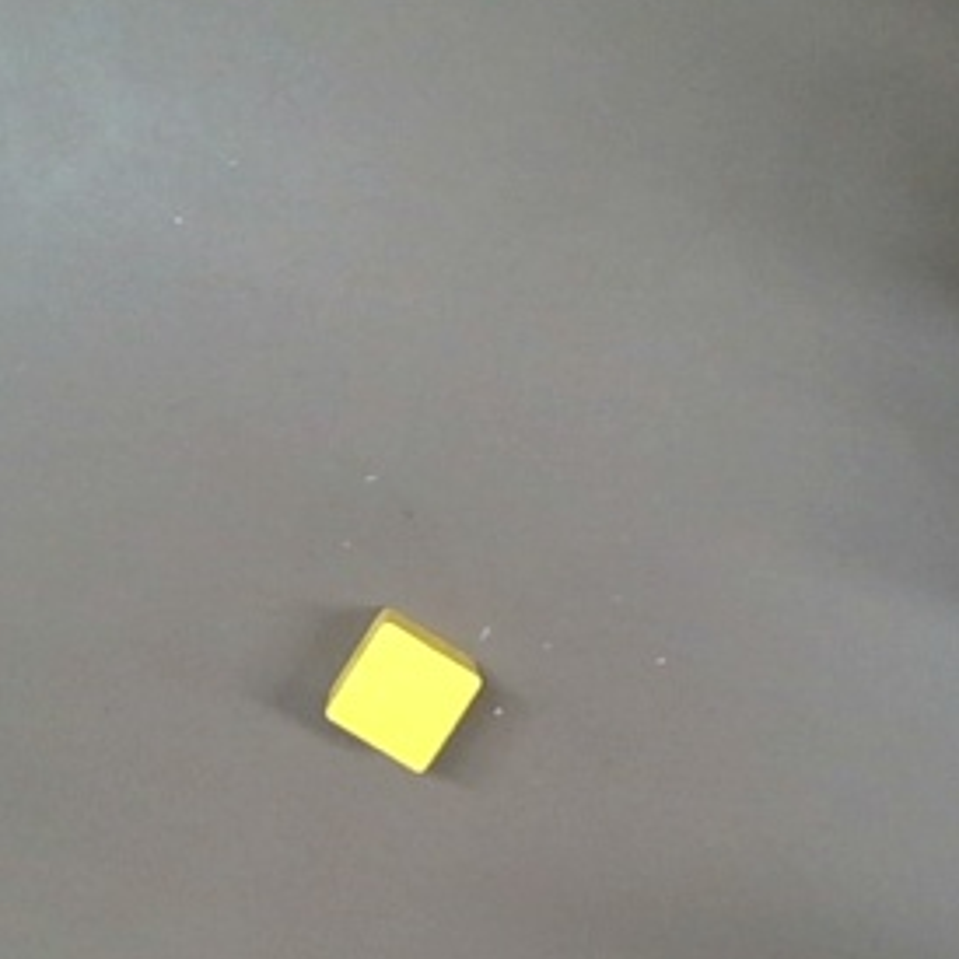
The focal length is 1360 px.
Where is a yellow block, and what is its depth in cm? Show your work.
Location: (411, 694)
Edge pixels: (346, 657), (459, 728)
Size in pixels = √((459 - 346)² + (728 - 657)²) = 133 px
Real size ≈ 5.7 cm
Distance from the camera = focal length · real size / size in pixels = 1360 · 5.7 / 133 = 58.3 cm
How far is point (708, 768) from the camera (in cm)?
62.8
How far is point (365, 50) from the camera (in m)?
0.588
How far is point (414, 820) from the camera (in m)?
0.636
